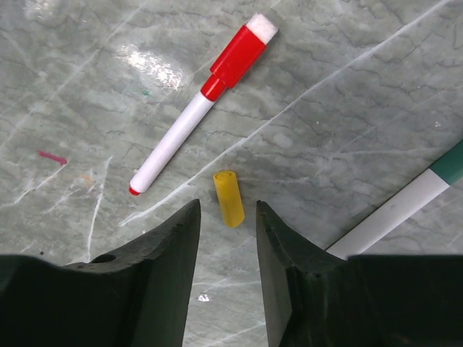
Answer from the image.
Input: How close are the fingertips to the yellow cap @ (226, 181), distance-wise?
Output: 1.4 centimeters
